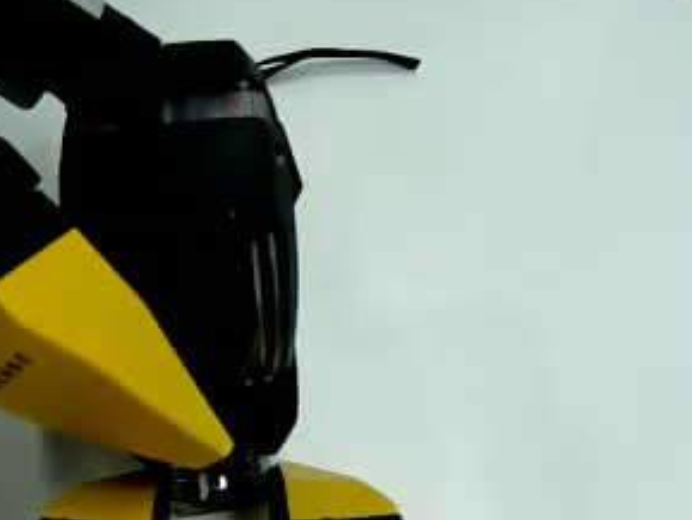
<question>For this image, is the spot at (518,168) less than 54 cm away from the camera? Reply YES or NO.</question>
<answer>YES</answer>
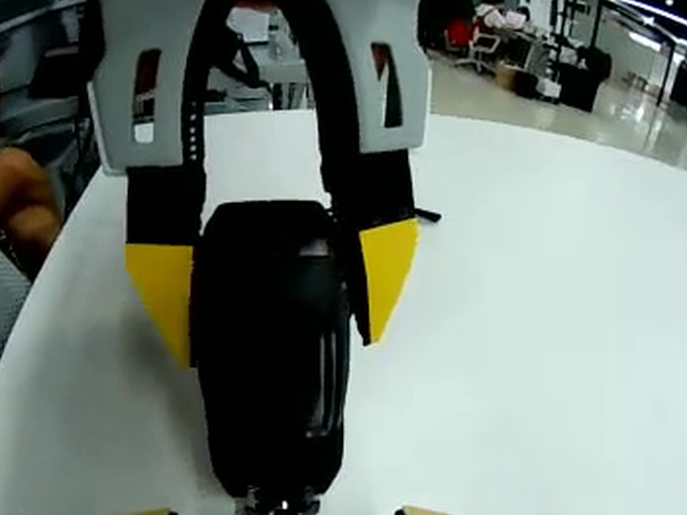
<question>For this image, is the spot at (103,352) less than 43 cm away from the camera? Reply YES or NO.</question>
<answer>YES</answer>
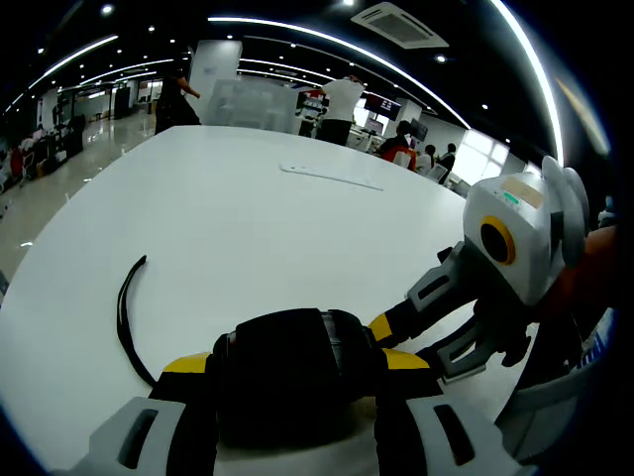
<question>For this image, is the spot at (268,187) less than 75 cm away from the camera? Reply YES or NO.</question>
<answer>YES</answer>
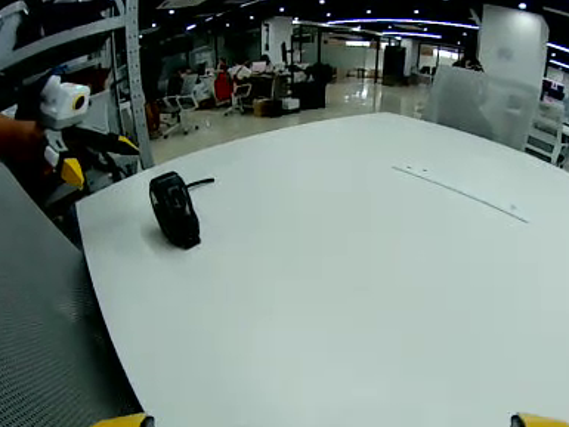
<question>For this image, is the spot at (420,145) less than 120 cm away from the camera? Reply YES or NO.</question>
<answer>YES</answer>
